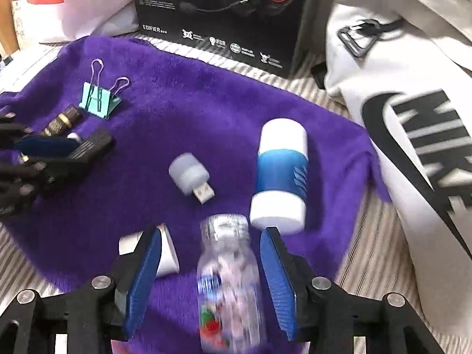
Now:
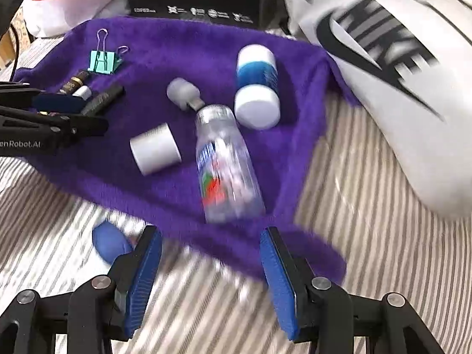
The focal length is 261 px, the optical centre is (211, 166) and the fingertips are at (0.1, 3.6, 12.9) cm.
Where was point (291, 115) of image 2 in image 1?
[315, 214]
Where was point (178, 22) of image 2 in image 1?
[191, 61]
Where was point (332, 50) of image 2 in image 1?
[378, 142]
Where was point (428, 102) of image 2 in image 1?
[471, 248]
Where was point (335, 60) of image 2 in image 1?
[379, 154]
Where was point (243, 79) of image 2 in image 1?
[265, 173]
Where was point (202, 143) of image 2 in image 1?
[206, 264]
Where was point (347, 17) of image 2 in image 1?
[408, 110]
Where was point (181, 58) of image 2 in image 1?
[191, 109]
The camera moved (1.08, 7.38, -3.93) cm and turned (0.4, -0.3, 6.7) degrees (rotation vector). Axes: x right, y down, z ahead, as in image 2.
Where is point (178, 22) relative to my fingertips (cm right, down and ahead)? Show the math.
Same point in image 1: (191, 61)
Lens distortion: too large to triangulate
Depth by eye: about 26.5 cm
Right of the camera: about -3.8 cm
Down from the camera: about -16.5 cm
Offset = (right, down, depth) - fingertips = (-3.8, -16.5, 26.5) - (0.1, 3.6, 12.9) = (-3.9, -20.1, 13.6) cm
Between the fingers? no
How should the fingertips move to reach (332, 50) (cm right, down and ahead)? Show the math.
Same point in image 1: (378, 142)
Lens distortion: too large to triangulate
Depth by eye: about 20.3 cm
Right of the camera: about 11.0 cm
Down from the camera: about -10.6 cm
Offset = (right, down, depth) - fingertips = (11.0, -10.6, 20.3) - (0.1, 3.6, 12.9) = (10.9, -14.2, 7.4) cm
Between the fingers? no
